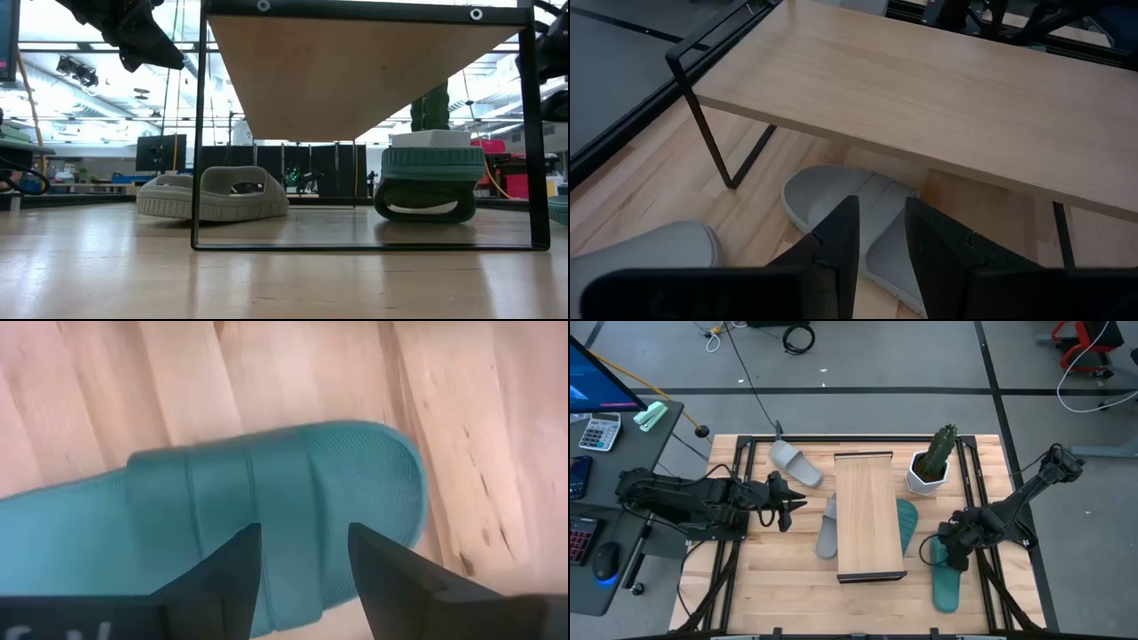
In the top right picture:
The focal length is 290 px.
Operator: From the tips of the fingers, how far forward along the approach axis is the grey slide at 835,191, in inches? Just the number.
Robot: 6.9
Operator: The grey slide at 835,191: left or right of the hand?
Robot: left
